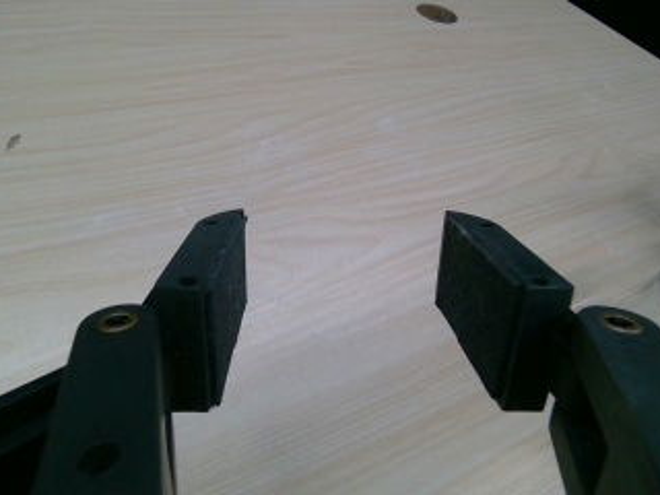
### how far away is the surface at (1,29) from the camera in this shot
34.3cm

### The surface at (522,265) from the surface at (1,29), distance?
42.9cm

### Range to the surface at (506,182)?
34.3cm

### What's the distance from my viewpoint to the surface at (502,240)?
9.7cm

